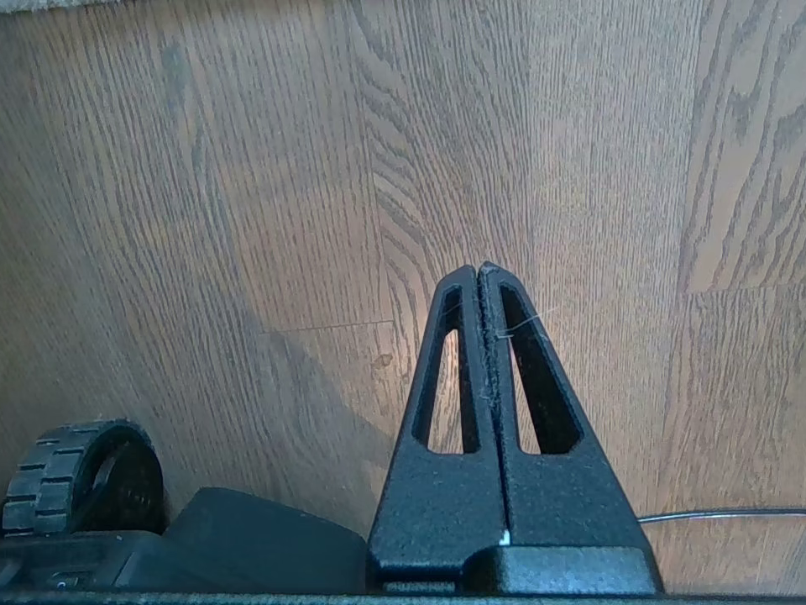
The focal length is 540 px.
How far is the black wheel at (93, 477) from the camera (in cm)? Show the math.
Physical size: about 12.5 cm
Endpoints: (11, 480), (161, 475)
Apparent size = sqrt((161 - 11)^2 + (480 - 475)^2) = 150 px
Distance = focal length * physical size / apparent size = 540 * 12.5 / 150 = 45.0 cm
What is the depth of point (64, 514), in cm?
41.4
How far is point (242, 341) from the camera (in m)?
0.49
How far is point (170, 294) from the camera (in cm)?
47.4
